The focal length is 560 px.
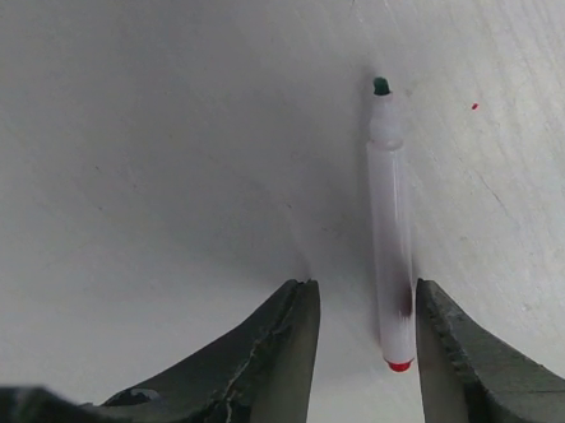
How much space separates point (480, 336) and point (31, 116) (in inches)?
4.33

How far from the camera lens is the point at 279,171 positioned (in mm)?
136

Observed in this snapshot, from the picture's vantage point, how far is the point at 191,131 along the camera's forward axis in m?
0.13

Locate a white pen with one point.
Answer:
(390, 210)

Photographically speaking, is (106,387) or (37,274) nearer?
(37,274)

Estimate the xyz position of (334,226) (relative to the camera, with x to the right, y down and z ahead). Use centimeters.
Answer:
(1.4, 0.4, 14.3)

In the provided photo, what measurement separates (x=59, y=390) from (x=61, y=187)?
7.5 centimetres

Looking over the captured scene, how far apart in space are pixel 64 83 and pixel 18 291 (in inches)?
2.57

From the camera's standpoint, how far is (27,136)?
13.9 cm

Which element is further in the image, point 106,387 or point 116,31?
point 106,387

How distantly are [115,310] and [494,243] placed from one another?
0.11 m

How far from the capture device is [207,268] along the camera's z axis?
154mm

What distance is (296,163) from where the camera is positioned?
135 millimetres

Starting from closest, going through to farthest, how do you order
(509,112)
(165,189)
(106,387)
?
(509,112) < (165,189) < (106,387)

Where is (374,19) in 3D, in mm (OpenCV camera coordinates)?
(20, -41, 116)

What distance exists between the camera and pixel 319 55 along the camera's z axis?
12.1cm

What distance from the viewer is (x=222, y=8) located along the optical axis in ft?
0.39

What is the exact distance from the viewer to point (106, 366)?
177mm
